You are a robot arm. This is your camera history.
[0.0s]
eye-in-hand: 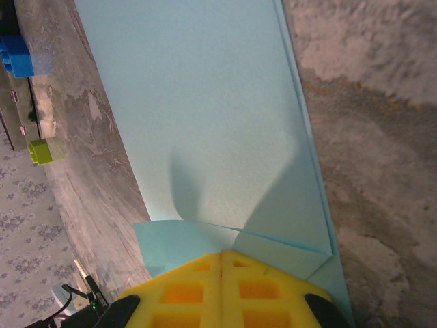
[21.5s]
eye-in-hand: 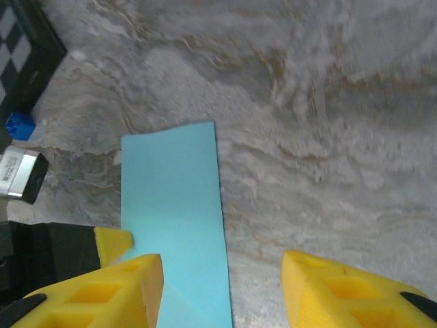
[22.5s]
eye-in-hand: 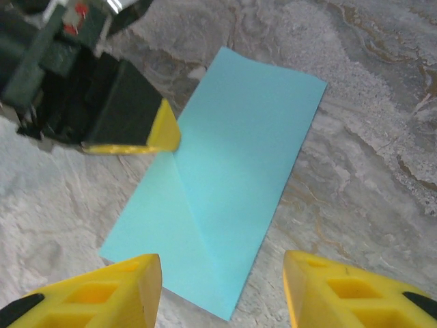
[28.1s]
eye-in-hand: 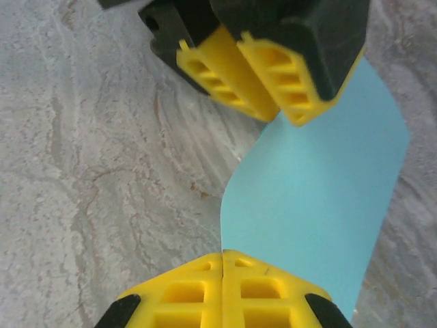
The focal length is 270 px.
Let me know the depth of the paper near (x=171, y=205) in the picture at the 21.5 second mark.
10.5 inches.
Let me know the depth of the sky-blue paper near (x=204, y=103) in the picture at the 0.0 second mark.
3.1 inches.
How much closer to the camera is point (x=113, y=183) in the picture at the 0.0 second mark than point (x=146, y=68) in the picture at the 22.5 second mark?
4.3 inches.
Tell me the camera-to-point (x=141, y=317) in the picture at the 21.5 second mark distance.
2.9 inches.
